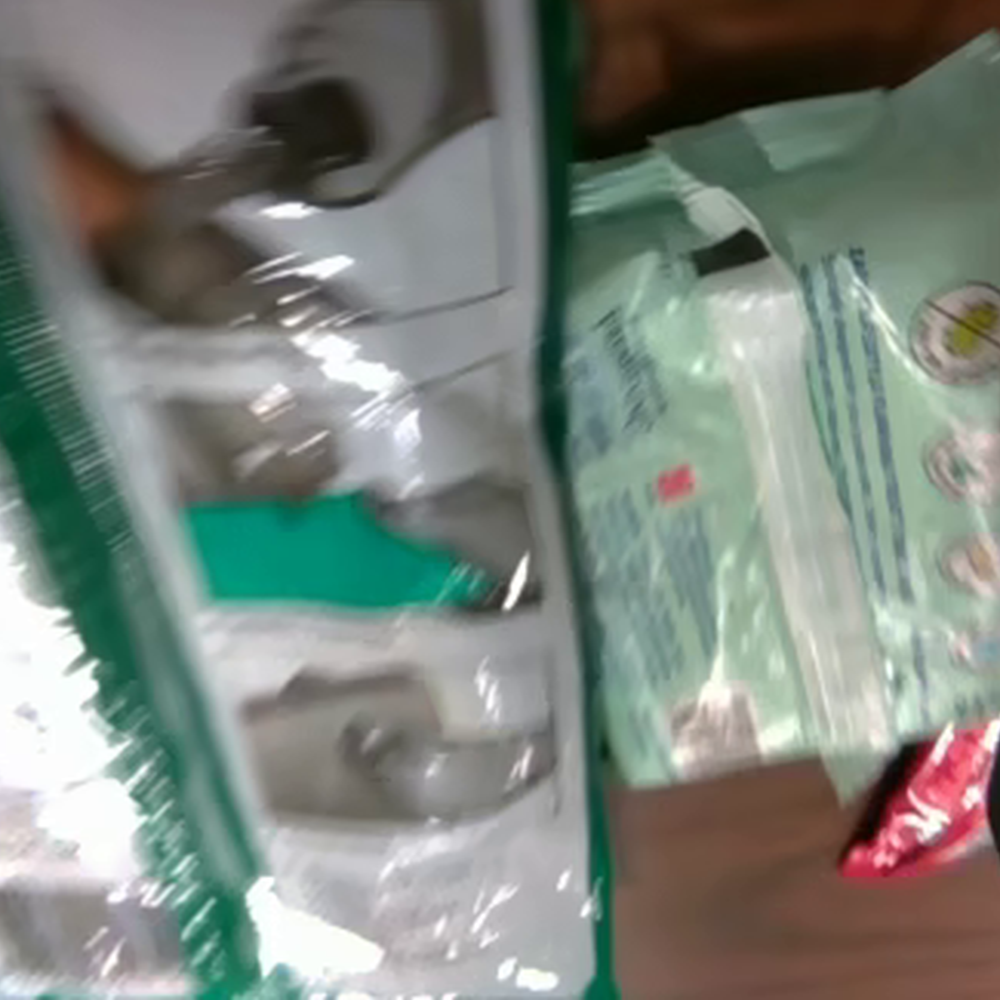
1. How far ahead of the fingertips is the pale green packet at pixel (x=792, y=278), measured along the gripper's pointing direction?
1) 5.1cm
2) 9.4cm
1) 5.1cm
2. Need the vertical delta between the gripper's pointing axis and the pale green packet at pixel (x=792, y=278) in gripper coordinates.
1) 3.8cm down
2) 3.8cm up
2) 3.8cm up
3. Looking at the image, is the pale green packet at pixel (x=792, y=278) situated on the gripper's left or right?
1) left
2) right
2) right
